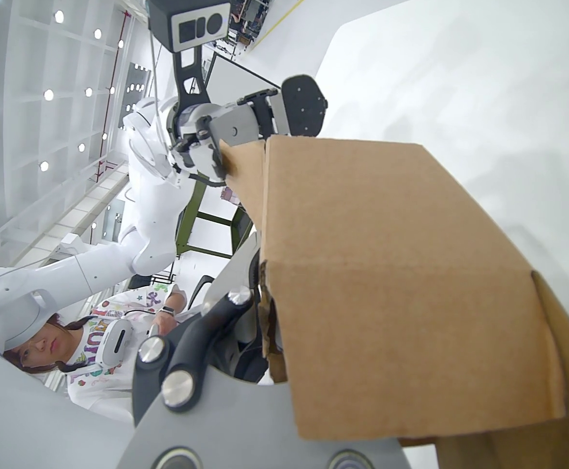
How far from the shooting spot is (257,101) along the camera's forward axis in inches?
8.75

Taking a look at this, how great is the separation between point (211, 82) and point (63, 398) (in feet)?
5.472

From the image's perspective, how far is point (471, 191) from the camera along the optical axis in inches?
7.90

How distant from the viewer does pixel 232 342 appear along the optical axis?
7.7cm

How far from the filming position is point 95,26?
14.178 feet

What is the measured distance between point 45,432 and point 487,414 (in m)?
0.476

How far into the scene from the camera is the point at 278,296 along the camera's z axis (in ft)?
0.199

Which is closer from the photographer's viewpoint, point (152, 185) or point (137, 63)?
point (152, 185)

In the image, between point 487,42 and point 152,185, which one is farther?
point 152,185

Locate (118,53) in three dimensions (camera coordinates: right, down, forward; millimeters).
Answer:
(-4155, -4543, 5140)

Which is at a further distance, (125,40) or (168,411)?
(125,40)

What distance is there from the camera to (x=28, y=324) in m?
0.376

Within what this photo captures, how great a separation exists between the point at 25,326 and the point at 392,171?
621 mm

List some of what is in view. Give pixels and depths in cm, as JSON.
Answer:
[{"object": "carton", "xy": [383, 285], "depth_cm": 6.1}]

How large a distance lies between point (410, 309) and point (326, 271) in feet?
0.078

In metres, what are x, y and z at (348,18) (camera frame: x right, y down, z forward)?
(0.490, -1.666, 1.665)

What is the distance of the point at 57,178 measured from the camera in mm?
4713

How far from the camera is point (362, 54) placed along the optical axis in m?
0.380
